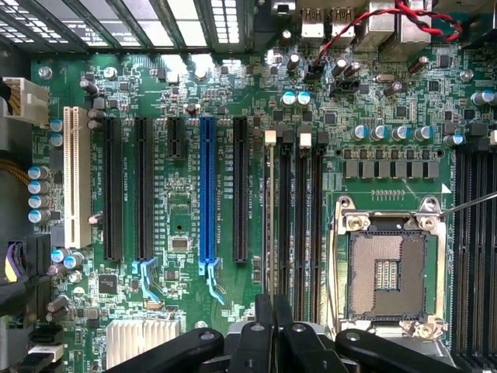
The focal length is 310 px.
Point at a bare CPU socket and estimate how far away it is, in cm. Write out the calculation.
Position in the image: (388, 272)
Opposite edges: (386, 319), (388, 231)
Size in the image = sqrt((388 - 386)**2 + (319 - 231)**2) = 88 px
Real size ~ 5.8 cm
Distance = focal length * real size / size in the image = 310 * 5.8 / 88 = 20.4 cm
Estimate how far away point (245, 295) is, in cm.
20.2
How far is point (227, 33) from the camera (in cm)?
17.4
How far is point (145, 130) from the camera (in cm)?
19.1
